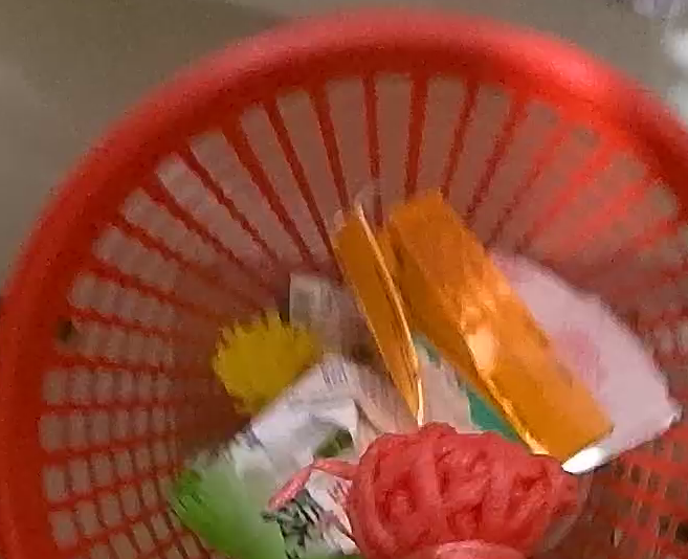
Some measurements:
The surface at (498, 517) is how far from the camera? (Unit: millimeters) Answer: About 97mm.
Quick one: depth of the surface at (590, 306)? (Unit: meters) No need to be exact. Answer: About 0.20m.
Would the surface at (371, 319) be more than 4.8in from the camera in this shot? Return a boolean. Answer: True
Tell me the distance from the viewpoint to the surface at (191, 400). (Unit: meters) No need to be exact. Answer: About 0.23m.
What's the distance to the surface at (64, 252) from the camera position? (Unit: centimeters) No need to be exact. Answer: About 15cm.
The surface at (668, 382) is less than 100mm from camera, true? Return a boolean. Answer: False
